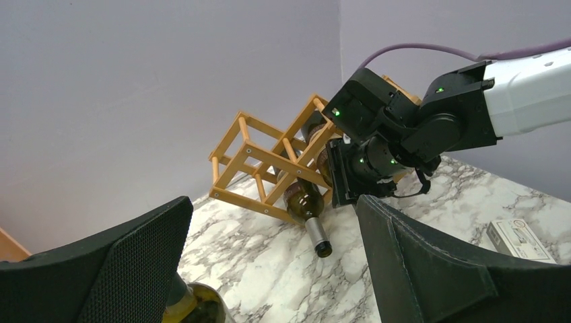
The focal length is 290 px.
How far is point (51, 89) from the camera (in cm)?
48.2
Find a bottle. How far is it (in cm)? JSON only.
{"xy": [304, 202], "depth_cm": 53.9}
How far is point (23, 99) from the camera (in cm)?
46.6
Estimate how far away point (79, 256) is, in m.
0.073
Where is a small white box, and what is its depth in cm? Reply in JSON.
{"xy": [514, 239], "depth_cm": 48.7}
